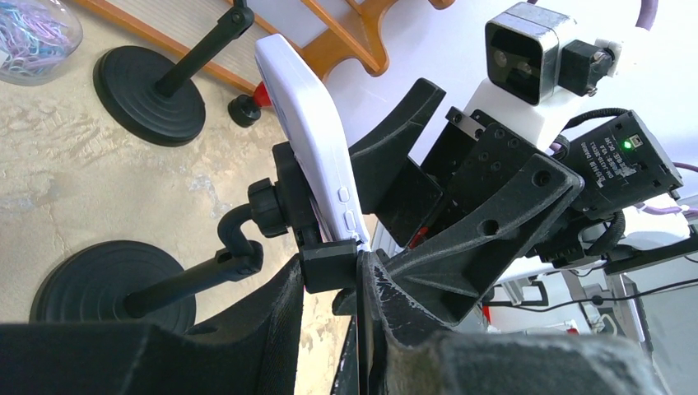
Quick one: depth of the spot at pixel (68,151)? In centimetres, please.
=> About 28.9 centimetres
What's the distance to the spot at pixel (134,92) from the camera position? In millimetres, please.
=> About 343 millimetres
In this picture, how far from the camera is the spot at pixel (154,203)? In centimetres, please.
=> About 33.5 centimetres
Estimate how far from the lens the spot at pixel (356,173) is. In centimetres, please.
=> About 22.5 centimetres
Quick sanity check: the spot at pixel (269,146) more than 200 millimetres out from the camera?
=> Yes
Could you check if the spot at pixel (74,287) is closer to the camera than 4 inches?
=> No
